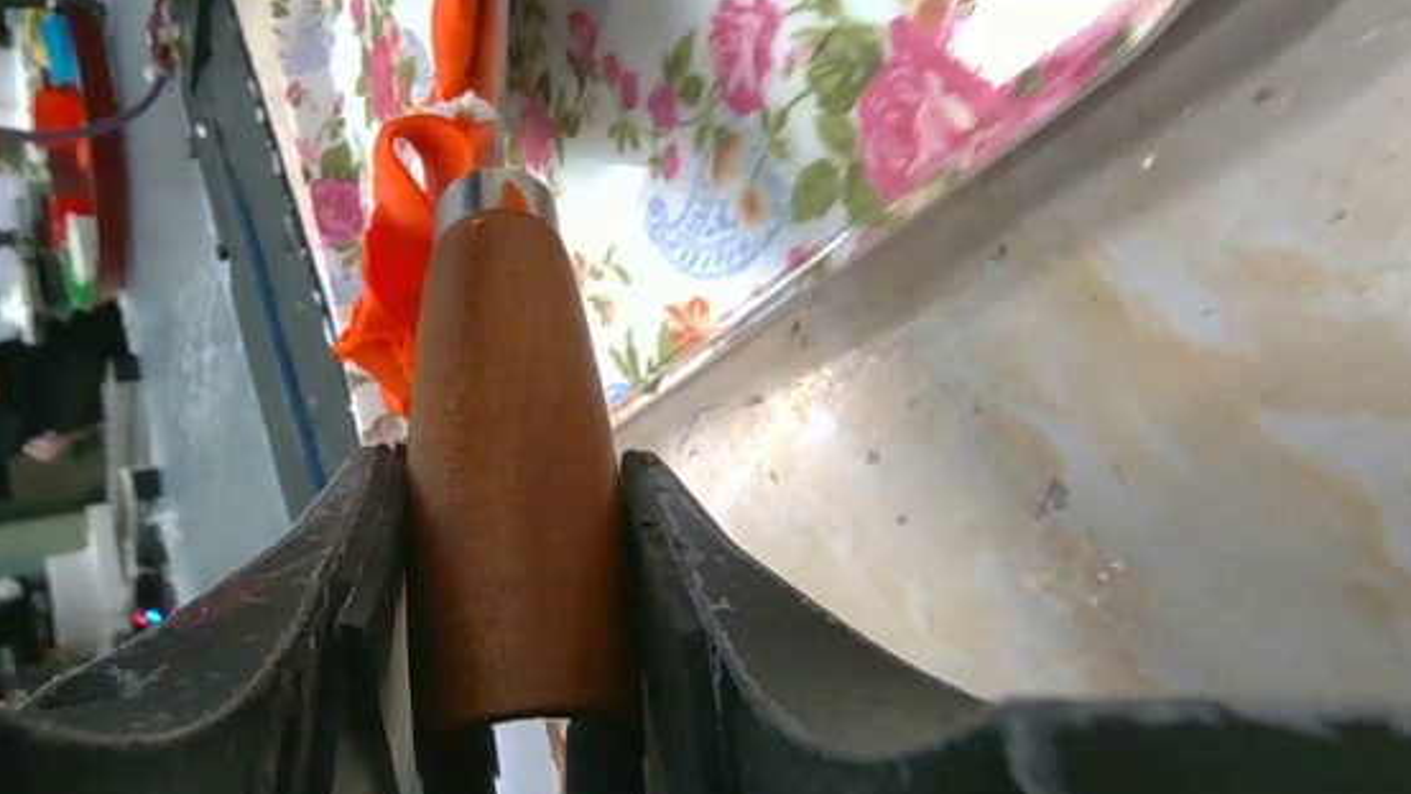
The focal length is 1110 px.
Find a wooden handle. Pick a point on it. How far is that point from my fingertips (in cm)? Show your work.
Where the fingertips would meet: pixel (517, 482), depth ~ 14.9 cm
Wooden handle: pixel (519, 562), depth ~ 11.5 cm
Ahead = object depth - fingertip depth = 11.5 - 14.9 = -3.4 cm
Right of the fingertips ~ 0.1 cm
Down from the fingertips ~ 0.4 cm
Straight-line distance = sqrt(ahead**2 + right**2 + down**2) = sqrt((-3.4)**2 + 0.1**2 + 0.4**2) = 3.4 cm
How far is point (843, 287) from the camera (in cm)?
16.8
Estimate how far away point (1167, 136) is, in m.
0.120
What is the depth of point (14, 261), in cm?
322.6
